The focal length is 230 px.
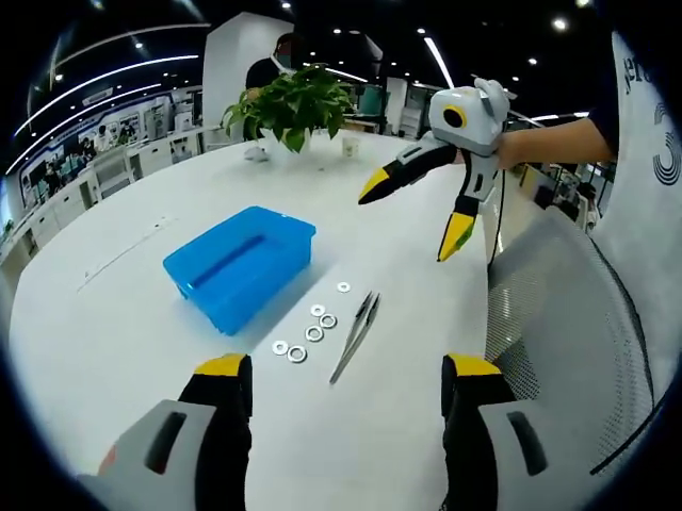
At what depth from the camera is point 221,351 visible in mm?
184

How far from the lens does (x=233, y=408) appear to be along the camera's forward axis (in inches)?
2.58

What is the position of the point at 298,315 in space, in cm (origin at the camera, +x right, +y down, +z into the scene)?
(-5.0, 6.4, 23.4)

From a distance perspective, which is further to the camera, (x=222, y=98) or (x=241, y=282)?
(x=222, y=98)

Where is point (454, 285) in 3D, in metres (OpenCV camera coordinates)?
(0.156, 0.042, 0.293)

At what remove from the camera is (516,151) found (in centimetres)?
19.2

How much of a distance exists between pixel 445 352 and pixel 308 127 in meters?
0.623

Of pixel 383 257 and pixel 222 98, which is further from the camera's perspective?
pixel 222 98

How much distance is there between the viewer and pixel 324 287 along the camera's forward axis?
0.891 ft

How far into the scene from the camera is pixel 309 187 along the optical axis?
525mm

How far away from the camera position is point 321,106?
51.8 centimetres

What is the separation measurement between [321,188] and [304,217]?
0.149 meters

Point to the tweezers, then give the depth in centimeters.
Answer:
[358,324], 23.3 centimeters

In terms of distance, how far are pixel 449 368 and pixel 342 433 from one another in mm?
115

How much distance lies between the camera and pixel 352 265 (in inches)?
12.22

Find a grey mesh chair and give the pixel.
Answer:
[565,309]

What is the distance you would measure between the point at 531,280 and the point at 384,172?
25.6cm

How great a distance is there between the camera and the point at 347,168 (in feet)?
2.240

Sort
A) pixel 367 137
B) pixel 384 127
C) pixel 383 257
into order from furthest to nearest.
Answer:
pixel 384 127 → pixel 367 137 → pixel 383 257
